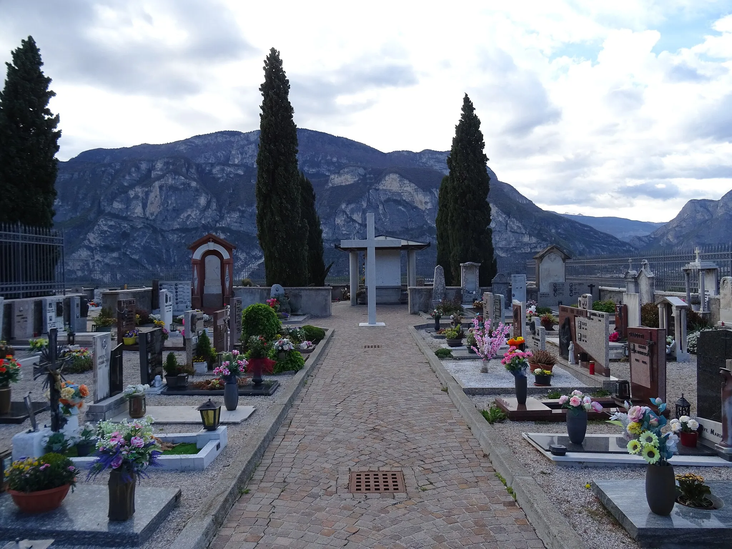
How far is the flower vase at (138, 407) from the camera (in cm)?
719.9
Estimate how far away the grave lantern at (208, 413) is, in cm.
599.2
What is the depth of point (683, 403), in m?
6.422
